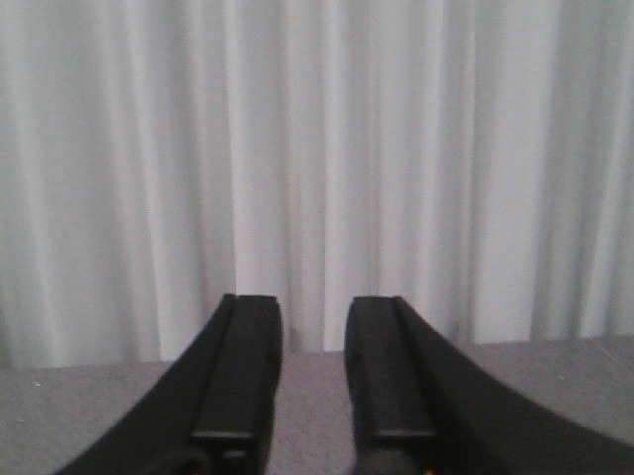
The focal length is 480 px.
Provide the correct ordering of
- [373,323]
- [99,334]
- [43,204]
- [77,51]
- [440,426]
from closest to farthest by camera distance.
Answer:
[440,426] < [373,323] < [77,51] < [43,204] < [99,334]

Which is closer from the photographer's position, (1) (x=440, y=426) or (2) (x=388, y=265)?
(1) (x=440, y=426)

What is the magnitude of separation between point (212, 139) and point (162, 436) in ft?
2.058

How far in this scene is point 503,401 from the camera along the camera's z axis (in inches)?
2.86

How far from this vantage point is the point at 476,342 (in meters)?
0.769

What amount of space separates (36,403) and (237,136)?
44.5cm

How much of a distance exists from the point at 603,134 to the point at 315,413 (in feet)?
1.804

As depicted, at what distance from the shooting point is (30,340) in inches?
29.18

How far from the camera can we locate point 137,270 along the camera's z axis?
2.413 ft

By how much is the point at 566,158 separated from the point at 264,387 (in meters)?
0.733

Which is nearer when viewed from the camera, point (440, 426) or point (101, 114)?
point (440, 426)

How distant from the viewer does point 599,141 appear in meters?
0.695

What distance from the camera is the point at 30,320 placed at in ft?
2.392

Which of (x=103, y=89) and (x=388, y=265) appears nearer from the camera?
(x=103, y=89)

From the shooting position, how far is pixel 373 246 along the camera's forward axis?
0.733 m

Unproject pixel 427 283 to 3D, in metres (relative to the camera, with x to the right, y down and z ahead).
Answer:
(0.164, 0.102, 0.728)

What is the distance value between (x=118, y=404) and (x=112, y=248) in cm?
21.8

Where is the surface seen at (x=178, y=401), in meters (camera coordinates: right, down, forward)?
(-0.021, 0.029, 0.075)

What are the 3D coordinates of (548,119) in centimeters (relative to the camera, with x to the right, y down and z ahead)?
(31.4, -13.1, 66.6)

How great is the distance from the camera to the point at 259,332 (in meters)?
0.096

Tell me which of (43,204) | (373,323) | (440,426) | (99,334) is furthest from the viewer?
(99,334)

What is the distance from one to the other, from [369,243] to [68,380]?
0.474 meters

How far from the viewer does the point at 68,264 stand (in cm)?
70.4
